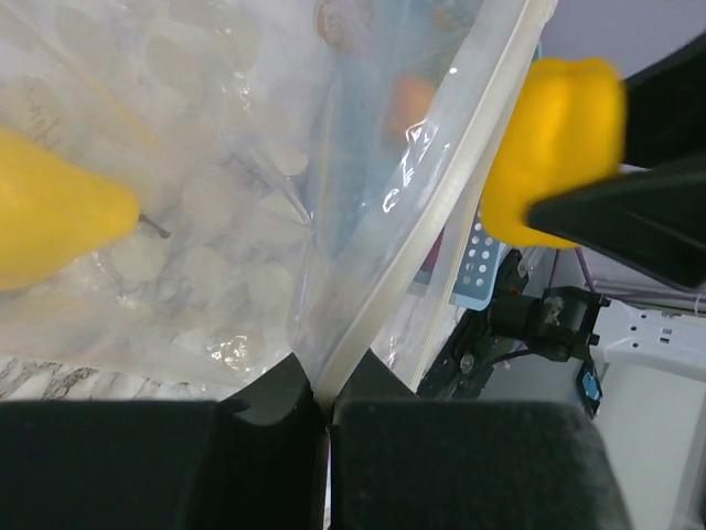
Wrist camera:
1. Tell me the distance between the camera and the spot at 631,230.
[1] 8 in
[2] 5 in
[1] 8 in
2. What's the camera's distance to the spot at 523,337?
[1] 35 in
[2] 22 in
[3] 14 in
[2] 22 in
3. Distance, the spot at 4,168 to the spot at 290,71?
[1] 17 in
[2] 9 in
[2] 9 in
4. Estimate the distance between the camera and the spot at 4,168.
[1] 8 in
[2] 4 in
[1] 8 in
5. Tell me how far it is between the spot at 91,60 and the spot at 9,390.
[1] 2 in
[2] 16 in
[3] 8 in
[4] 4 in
[3] 8 in
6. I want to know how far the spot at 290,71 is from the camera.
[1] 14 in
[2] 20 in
[1] 14 in
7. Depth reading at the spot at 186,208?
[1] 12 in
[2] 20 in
[1] 12 in
